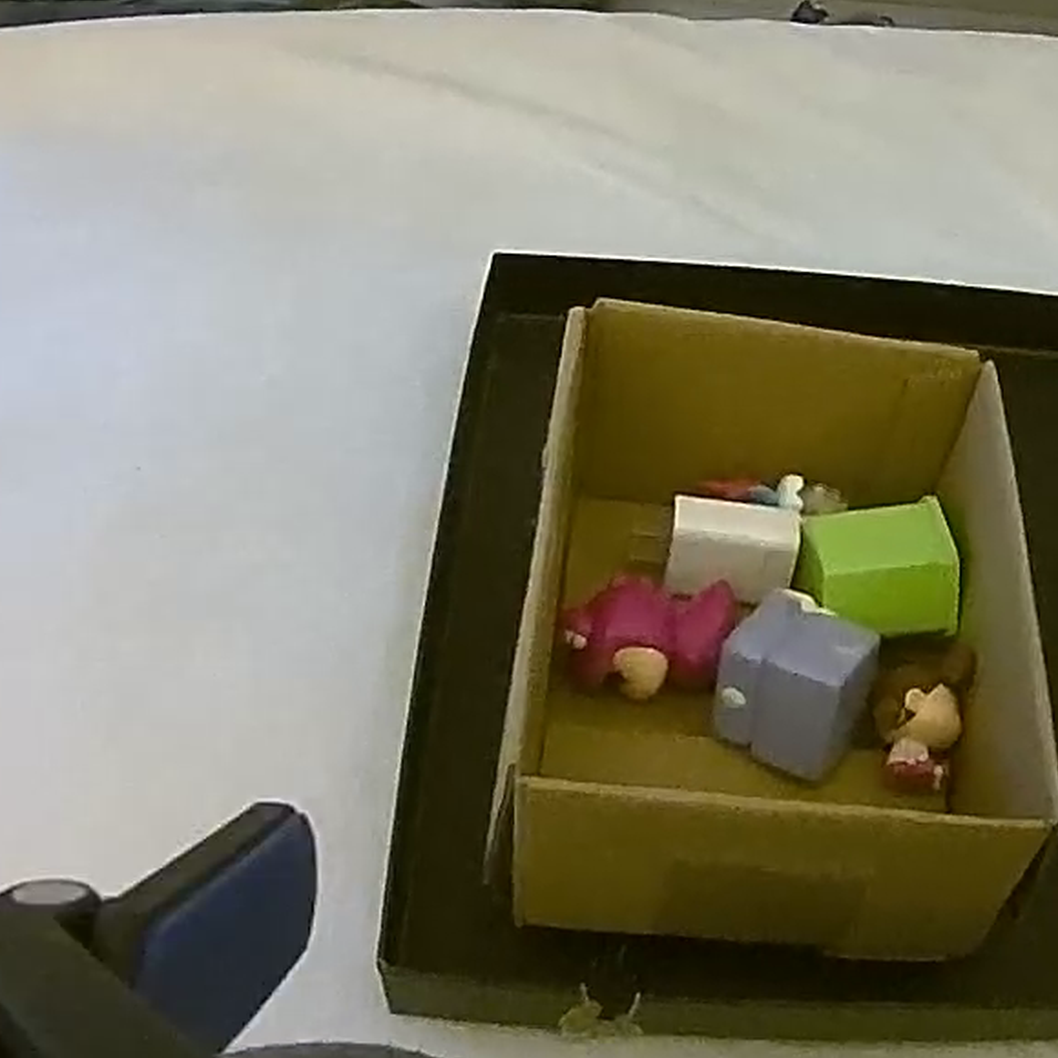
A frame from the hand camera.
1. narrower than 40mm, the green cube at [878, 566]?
no
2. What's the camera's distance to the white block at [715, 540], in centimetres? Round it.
Its depth is about 46cm.
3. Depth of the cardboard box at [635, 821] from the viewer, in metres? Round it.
I'd say 0.34m.
